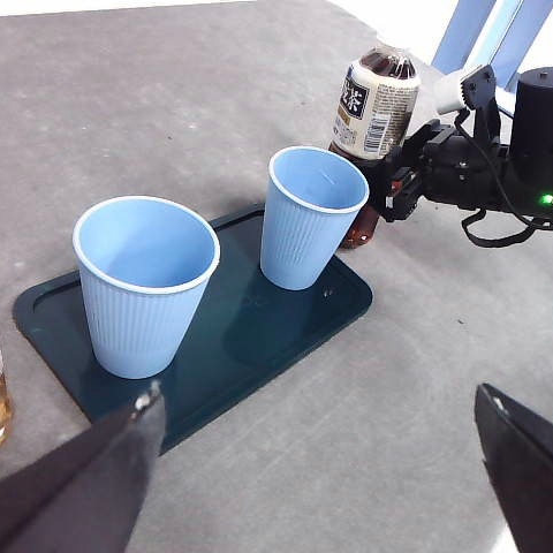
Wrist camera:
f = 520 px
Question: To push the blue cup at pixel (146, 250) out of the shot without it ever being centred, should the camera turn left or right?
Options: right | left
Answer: right

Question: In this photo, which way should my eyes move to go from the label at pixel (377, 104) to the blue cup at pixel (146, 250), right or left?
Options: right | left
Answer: left

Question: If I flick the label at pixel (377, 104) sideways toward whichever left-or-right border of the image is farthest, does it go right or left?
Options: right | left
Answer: left

